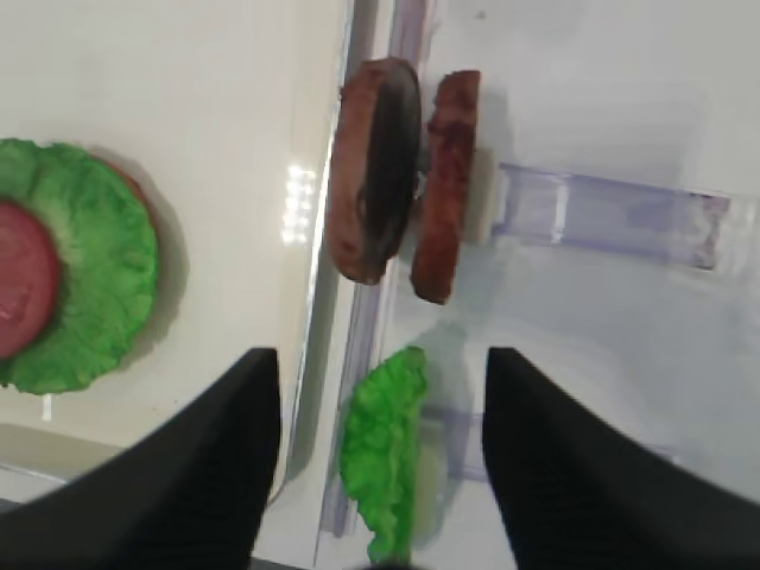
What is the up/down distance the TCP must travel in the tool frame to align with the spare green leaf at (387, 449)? down: 11.7 centimetres
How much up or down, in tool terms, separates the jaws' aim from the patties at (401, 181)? up: 1.1 centimetres
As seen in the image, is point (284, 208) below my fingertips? no
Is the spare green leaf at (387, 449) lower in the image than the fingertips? yes
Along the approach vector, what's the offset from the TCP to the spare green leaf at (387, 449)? ~12.4 centimetres
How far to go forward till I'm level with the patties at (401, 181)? ~13.9 centimetres
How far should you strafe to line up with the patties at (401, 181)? right: 0.9 centimetres
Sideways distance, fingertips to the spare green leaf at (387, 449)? right: 0.3 centimetres
